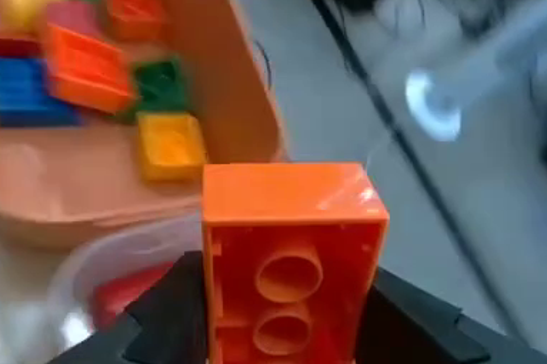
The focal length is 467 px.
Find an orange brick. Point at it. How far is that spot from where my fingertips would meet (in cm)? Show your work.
Where the fingertips would meet: pixel (278, 274), depth ≈ 10.9 cm
Orange brick: pixel (287, 294), depth ≈ 8.6 cm
Forward = object depth - fingertip depth = 8.6 - 10.9 = -2.3 cm
Right of the fingertips ≈ 0.0 cm
Down from the fingertips ≈ 0.0 cm
Straight-line distance = √(forward² + right² + down²) = √((-2.3)² + 0.0² + 0.0²) = 2.3 cm
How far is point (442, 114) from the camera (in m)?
1.805
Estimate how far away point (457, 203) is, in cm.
167.3
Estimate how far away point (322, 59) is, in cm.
166.6
